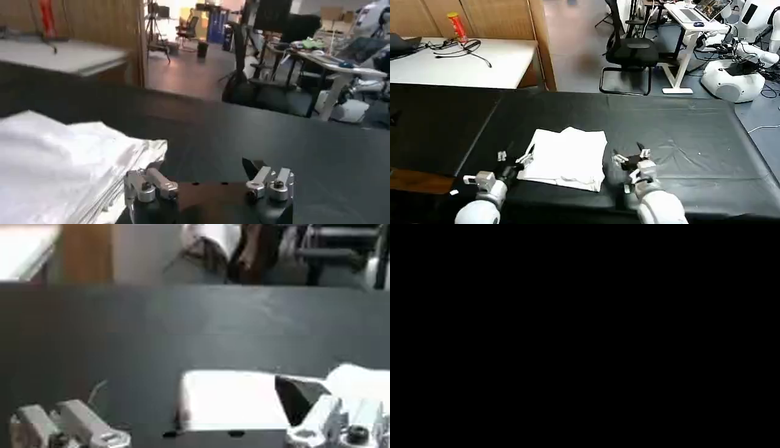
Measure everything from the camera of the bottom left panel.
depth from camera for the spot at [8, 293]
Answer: Somewhere near 56.2 cm.
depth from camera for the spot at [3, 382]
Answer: Somewhere near 37.0 cm.
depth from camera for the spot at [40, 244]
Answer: Somewhere near 85.3 cm.
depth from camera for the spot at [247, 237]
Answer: Somewhere near 175.7 cm.
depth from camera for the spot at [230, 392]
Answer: Somewhere near 33.3 cm.
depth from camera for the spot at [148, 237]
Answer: Somewhere near 473.6 cm.
